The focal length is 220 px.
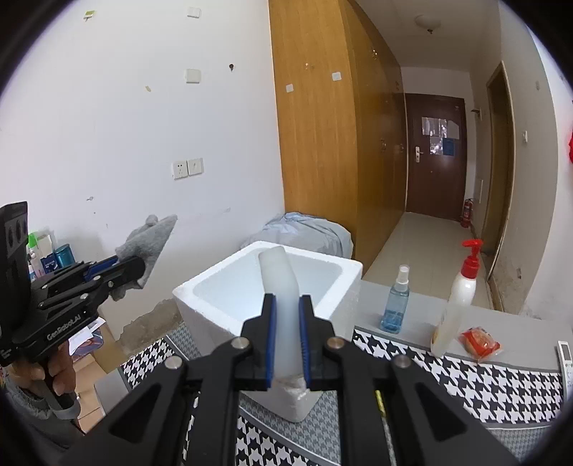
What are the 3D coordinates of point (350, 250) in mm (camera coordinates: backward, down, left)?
(-1404, 46, -421)

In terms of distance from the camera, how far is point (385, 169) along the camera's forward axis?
72.07 inches

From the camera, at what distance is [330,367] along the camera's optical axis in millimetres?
71

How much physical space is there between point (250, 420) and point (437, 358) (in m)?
0.31

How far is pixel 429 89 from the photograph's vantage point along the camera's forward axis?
2264 millimetres

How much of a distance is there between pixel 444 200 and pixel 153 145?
3.81m

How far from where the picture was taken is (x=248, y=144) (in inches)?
50.12

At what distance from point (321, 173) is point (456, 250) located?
6.407ft

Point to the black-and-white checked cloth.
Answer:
[484, 387]

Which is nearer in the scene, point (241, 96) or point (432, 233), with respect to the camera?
point (241, 96)

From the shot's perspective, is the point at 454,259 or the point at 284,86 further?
the point at 454,259

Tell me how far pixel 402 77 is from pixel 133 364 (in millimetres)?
4247

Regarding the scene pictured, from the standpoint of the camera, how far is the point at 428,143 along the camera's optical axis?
2687mm

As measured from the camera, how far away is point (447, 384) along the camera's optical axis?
0.21 metres

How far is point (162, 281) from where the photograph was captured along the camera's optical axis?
1.01 meters

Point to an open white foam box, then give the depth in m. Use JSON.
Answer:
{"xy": [344, 267], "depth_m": 0.265}

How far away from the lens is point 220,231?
126.7 cm

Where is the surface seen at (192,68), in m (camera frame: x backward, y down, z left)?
(-0.815, -0.944, 0.508)

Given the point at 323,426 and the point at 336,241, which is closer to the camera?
the point at 323,426
